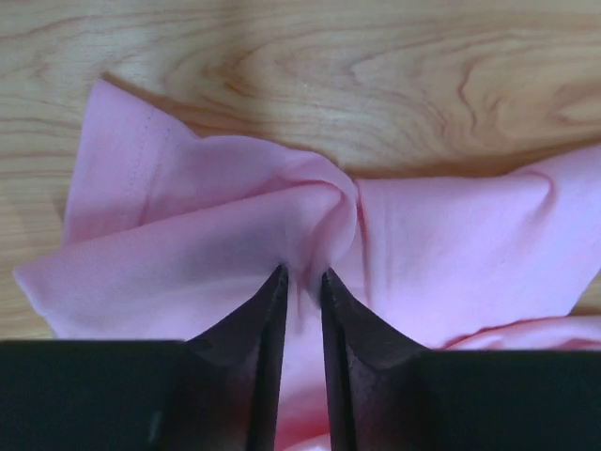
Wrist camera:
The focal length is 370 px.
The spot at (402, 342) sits 0.078 m from the camera.
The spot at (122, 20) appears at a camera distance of 0.096 m.
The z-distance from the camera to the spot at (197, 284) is 0.133 m.
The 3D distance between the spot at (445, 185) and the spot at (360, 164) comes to 0.034 m.
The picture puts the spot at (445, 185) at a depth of 0.137 m.
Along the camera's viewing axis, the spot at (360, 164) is 0.133 m out.
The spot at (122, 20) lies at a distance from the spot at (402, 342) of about 0.107 m.
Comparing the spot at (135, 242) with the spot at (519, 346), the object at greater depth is the spot at (519, 346).
